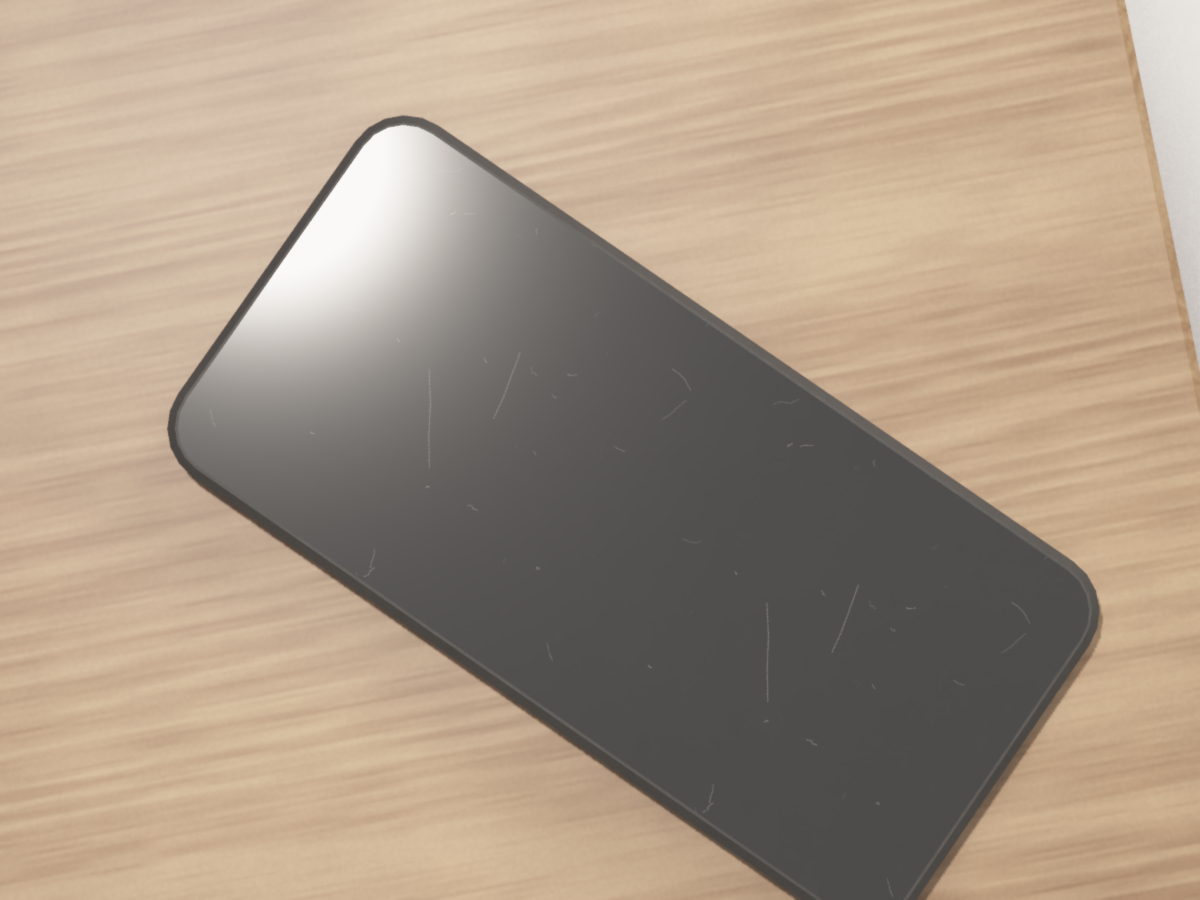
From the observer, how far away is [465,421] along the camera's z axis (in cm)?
53.0

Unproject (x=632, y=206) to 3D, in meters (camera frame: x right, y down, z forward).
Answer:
(0.006, -0.042, 0.541)

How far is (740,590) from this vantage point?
0.53 meters

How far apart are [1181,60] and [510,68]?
3.096ft

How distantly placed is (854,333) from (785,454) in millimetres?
26

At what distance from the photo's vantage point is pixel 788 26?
543 mm

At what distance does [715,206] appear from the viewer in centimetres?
54.1

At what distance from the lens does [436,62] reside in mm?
543

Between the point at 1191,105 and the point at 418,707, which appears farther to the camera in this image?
the point at 1191,105

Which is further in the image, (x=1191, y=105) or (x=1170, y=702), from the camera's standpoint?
(x=1191, y=105)

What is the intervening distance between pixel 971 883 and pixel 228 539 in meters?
0.14

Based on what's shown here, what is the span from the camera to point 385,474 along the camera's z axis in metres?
0.53

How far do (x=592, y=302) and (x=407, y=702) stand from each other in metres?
0.07

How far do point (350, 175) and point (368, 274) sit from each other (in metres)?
0.02

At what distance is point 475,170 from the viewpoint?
533mm

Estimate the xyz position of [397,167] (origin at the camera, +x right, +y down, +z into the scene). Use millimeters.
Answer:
(-34, -48, 533)

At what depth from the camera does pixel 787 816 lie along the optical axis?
0.53 meters

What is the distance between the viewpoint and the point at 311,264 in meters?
0.53

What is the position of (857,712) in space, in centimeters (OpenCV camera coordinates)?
(4.3, 4.4, 52.7)

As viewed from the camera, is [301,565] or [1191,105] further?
[1191,105]
